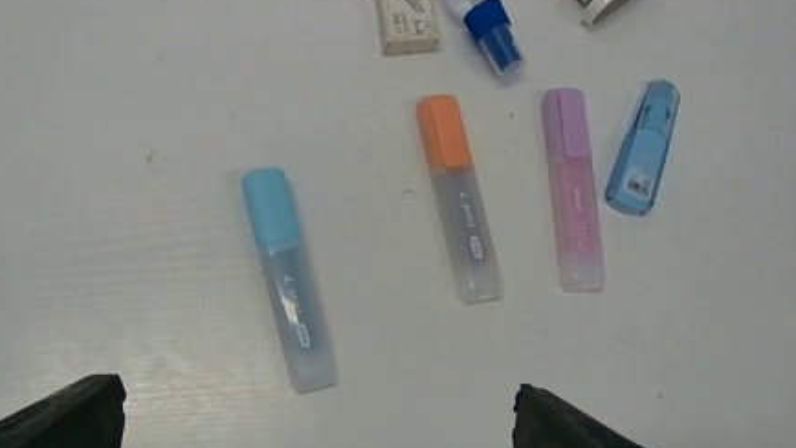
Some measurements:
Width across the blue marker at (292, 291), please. 0.024 meters
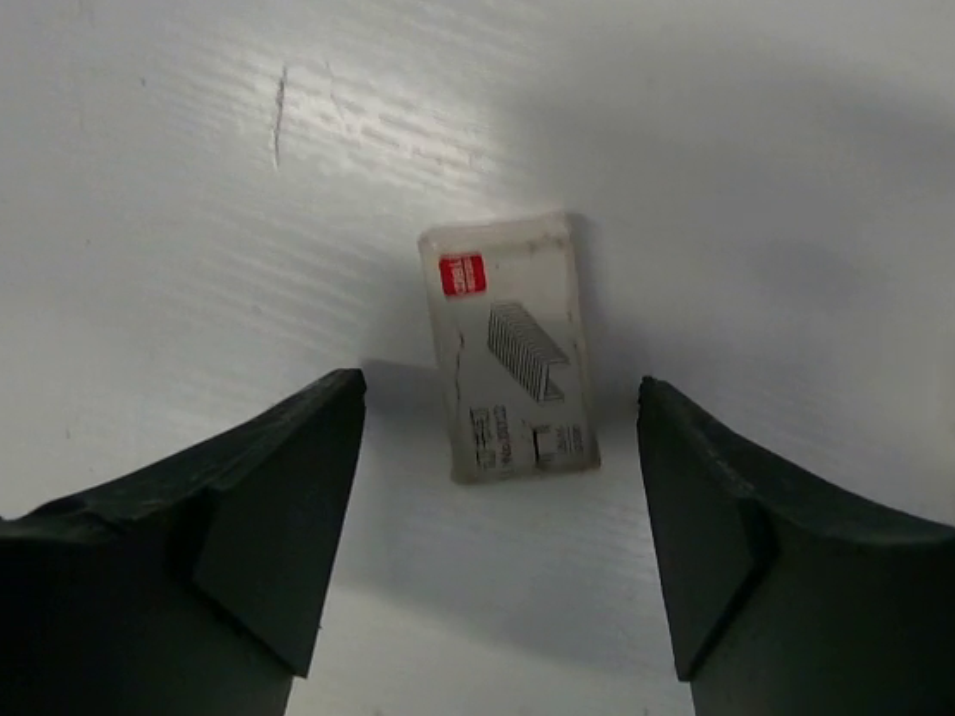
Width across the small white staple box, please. 0.030 meters
